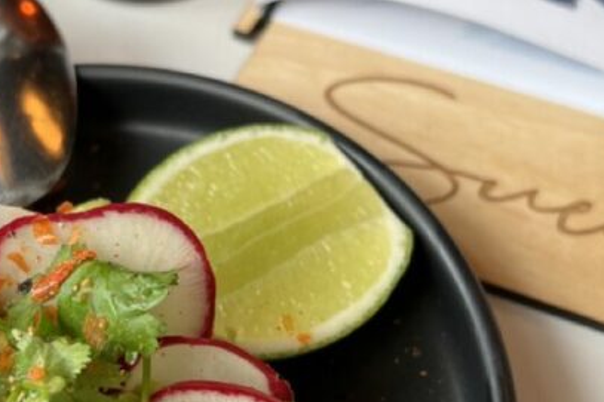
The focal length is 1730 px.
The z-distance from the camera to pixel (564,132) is 35.5 centimeters.
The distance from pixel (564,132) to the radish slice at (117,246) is 11.2 centimeters.
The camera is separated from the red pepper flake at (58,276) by 28.0 centimeters.
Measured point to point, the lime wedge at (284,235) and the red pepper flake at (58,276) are 5.6 centimeters apart.
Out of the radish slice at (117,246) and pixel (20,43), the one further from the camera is pixel (20,43).
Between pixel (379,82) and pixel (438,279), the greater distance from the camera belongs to pixel (379,82).
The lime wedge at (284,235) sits 32.0 centimeters from the camera.
